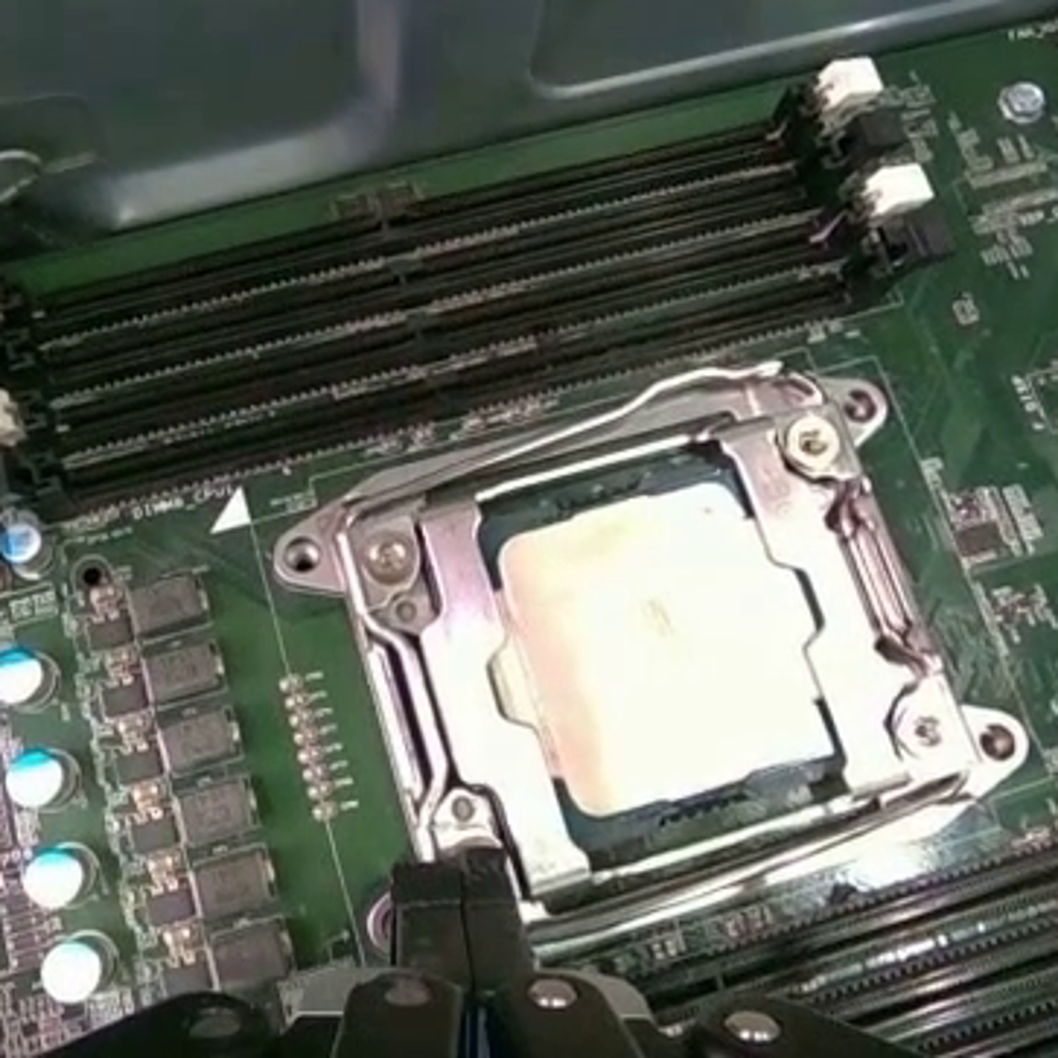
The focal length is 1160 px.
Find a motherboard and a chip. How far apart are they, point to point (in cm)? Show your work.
Motherboard: at (24, 639), depth ≈ 17.6 cm
Chip: at (167, 604), depth ≈ 17.1 cm
Gap in the image plane ≈ 2.3 cm
Depth gap = 17.6 - 17.1 = 0.5 cm
Straight-line distance = sqrt(gap in the image plane^2 + depth gap^2) = sqrt(2.3^2 + 0.5^2) = 2.4 cm
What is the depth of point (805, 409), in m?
0.185
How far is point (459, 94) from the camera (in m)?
0.189
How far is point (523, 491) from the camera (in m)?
0.180
